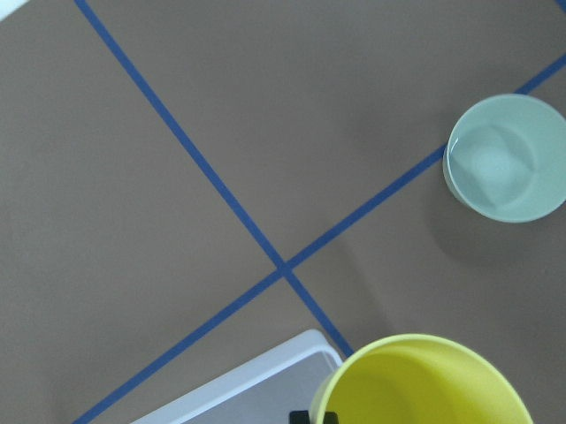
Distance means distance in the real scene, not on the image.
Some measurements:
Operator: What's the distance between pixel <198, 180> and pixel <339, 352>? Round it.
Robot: 22 cm.
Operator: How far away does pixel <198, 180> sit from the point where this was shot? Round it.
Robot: 42 cm.
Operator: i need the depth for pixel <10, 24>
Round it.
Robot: 44 cm.
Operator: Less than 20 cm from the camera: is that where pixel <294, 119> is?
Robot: No.
